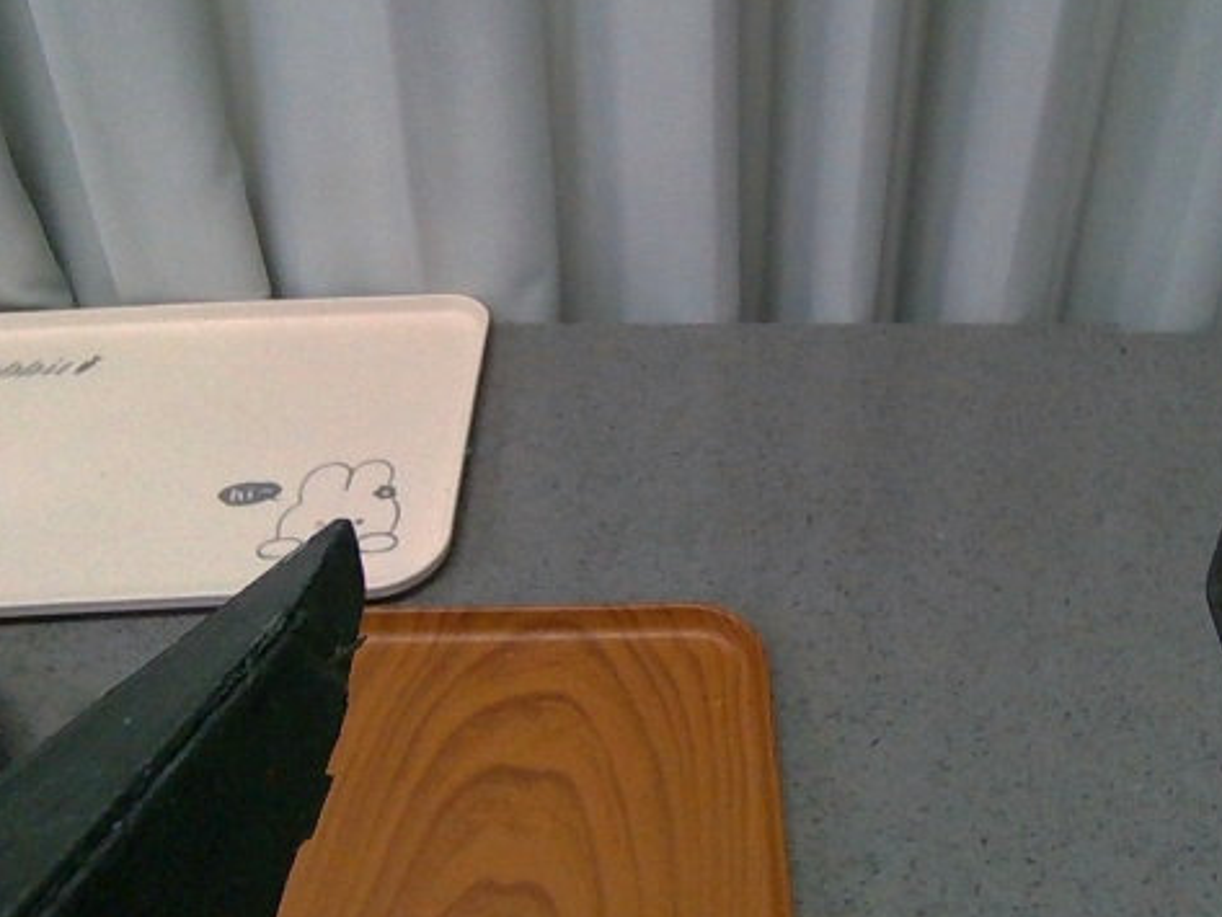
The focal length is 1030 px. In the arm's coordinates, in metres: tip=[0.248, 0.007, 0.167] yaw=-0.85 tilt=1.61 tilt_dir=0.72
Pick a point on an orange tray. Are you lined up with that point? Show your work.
Orange tray: at (541, 768)
Spot straight below the gripper: below the picture
Gap right in the picture ≈ -0.069 m
Gap up in the picture ≈ 0.190 m
Picture right, in the arm's axes = (cos(yaw), sin(yaw)) = (cos(-0.85), sin(-0.85)) = (0.660, -0.751)
Picture up, in the arm's axes = (-sin(yaw), cos(yaw)) = (0.751, 0.660)
Move = gap right * picture right + gap up * picture up = -0.069 * (0.660, -0.751) + 0.190 * (0.751, 0.660) = (0.097, 0.177) m
Target = tip + move = (0.248, 0.007) + (0.097, 0.177) = (0.345, 0.184) m
Distance to move = sqrt(0.097^2 + 0.177^2) = 0.202 m
Lined up (within 0.02 m)? 0.202 >= 0.02, so no
